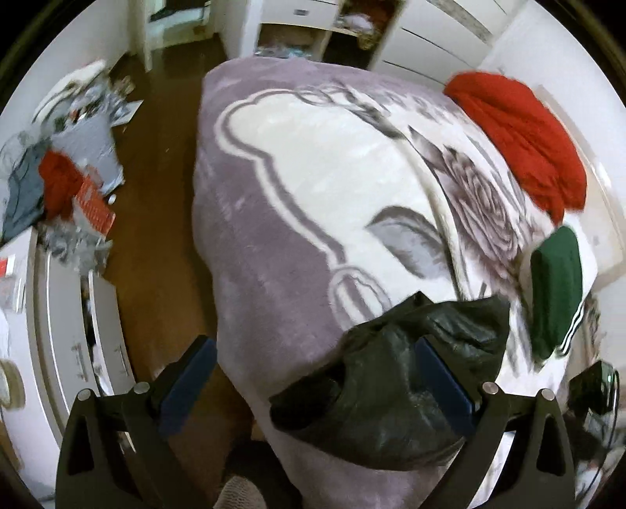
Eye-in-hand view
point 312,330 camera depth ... 11.3 in.
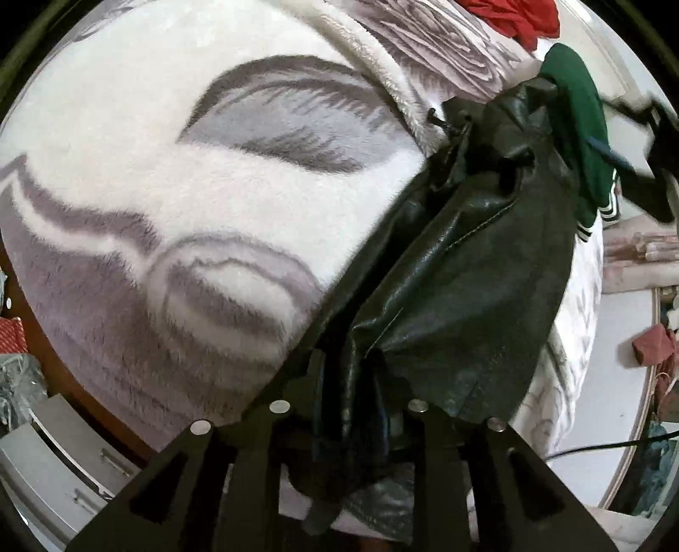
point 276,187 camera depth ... 6.4 in.
